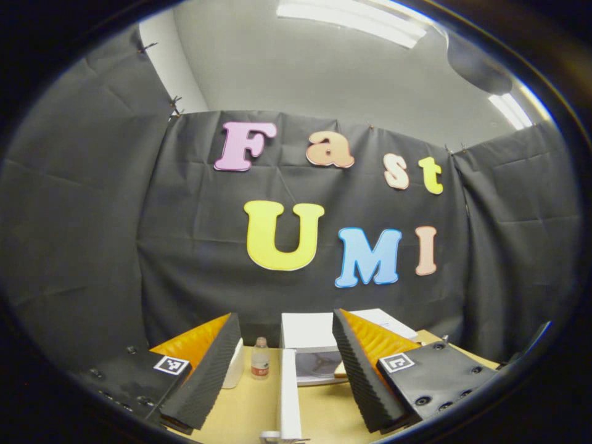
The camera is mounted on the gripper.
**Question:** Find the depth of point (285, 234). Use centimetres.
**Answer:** 84.8 centimetres.

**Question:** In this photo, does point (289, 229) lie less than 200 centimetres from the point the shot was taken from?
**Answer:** yes

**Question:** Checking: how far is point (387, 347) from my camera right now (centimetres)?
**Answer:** Maybe 8.2 centimetres.

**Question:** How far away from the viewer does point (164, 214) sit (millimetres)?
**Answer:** Roughly 746 millimetres from the viewpoint.

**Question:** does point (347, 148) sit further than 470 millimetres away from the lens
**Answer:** yes

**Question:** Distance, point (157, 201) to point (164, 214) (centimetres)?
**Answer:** Around 8.5 centimetres, point to point.

